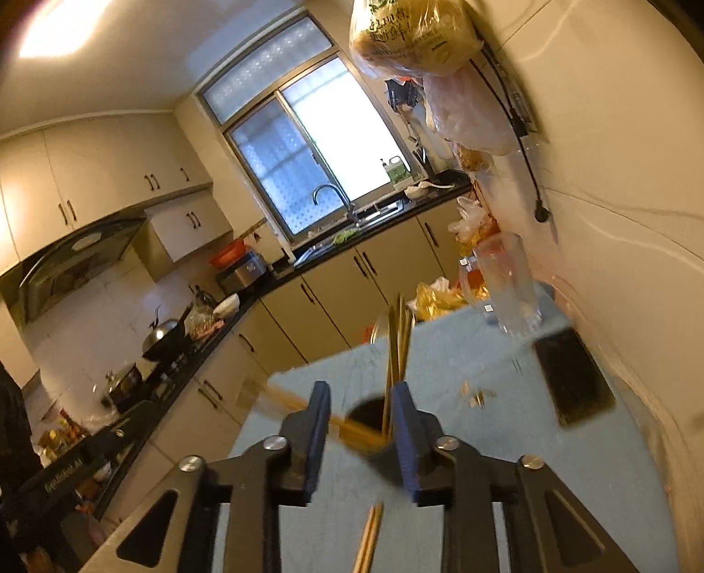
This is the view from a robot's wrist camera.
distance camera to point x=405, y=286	1.57 meters
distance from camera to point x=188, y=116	1.82 meters
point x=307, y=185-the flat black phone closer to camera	the flat black phone
